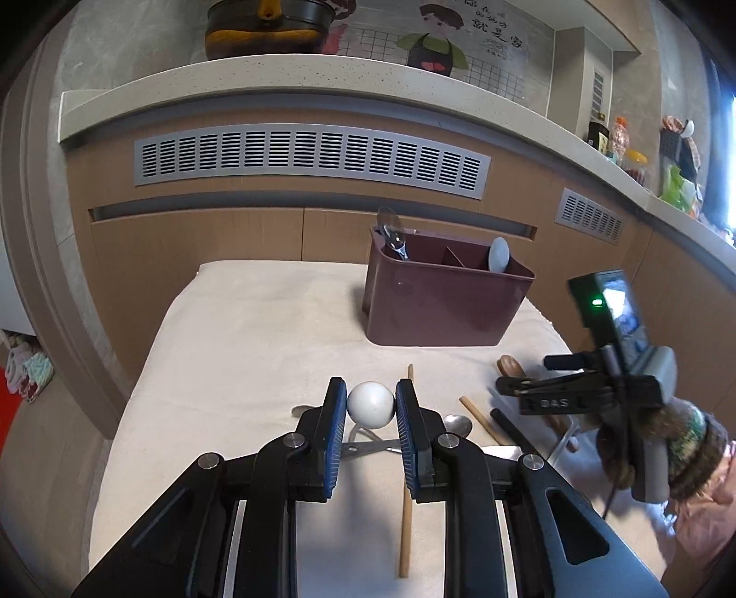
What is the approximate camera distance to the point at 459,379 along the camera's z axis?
0.282m

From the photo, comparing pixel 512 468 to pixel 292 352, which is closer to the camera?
pixel 512 468

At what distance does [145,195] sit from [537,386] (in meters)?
0.587

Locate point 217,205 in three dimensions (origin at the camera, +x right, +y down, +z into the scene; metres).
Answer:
(-0.242, -0.169, 0.383)

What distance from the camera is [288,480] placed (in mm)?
60

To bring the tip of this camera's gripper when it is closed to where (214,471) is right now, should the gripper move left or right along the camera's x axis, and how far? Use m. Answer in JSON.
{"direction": "left", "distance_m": 0.040}

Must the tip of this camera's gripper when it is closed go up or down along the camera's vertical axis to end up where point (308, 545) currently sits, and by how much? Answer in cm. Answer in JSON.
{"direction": "down", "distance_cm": 11.8}

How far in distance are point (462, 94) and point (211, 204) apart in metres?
0.421

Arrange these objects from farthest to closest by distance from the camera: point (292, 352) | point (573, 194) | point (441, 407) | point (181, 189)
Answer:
1. point (573, 194)
2. point (181, 189)
3. point (292, 352)
4. point (441, 407)

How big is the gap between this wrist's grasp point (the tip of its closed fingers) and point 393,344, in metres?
0.182

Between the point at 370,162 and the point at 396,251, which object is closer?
the point at 396,251

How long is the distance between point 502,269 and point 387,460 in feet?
0.837

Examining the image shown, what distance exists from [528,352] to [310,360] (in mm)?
274

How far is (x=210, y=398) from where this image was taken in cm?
21.6

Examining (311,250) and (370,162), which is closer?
(370,162)

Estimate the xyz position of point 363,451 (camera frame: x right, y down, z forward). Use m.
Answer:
(-0.005, 0.111, 0.204)

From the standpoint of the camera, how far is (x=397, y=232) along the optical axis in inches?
11.81

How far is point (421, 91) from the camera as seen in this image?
303 mm

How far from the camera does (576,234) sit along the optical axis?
0.497m

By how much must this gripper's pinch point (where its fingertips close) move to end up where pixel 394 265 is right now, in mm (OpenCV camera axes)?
(23, -76, 119)

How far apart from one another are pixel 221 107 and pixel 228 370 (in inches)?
14.28

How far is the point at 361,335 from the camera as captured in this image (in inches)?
12.53

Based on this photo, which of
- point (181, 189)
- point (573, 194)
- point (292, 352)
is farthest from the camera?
point (573, 194)

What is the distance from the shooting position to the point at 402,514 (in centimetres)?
16.3

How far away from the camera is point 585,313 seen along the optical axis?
16.5 centimetres

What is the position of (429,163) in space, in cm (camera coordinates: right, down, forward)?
(9.4, -23.0, 39.0)

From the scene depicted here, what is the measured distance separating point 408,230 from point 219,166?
29.6cm
